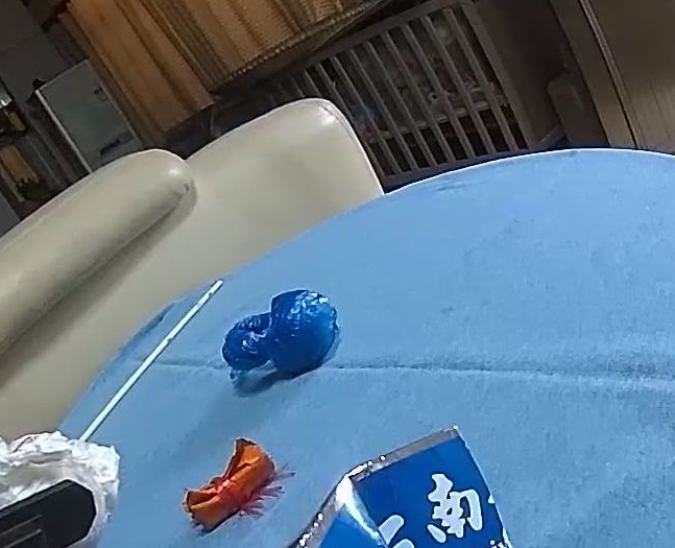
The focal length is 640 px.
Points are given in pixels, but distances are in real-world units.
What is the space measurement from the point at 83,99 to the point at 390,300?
4535mm

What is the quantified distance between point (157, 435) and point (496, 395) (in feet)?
1.18

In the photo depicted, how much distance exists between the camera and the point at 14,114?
4363mm

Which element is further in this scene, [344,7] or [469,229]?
[344,7]

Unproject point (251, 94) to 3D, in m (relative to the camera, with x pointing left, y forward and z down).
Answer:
(0.381, 2.860, -0.839)

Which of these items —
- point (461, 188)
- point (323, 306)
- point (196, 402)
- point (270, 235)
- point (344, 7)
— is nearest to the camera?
point (323, 306)

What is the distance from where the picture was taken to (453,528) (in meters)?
0.12

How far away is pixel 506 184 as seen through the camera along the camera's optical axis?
0.74 metres

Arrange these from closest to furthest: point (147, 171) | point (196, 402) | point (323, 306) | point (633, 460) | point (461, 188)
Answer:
1. point (633, 460)
2. point (323, 306)
3. point (196, 402)
4. point (461, 188)
5. point (147, 171)

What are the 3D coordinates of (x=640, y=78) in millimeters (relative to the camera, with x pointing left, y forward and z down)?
(-930, 1816, -669)

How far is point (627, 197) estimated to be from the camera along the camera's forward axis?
56.5 centimetres

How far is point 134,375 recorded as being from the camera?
31.27 inches

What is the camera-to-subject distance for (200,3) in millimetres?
3553

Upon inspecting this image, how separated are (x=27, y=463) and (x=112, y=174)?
85.1 centimetres

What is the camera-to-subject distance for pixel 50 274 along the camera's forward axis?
0.84m

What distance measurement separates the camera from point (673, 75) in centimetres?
186.7

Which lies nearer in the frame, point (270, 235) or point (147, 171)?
point (147, 171)

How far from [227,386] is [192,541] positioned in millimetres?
214

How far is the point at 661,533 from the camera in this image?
9.64 inches

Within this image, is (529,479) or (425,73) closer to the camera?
(529,479)

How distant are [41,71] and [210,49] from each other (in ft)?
5.46

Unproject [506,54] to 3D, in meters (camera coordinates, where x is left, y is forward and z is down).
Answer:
(-0.570, 2.102, -0.789)

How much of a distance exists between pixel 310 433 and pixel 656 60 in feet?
6.29
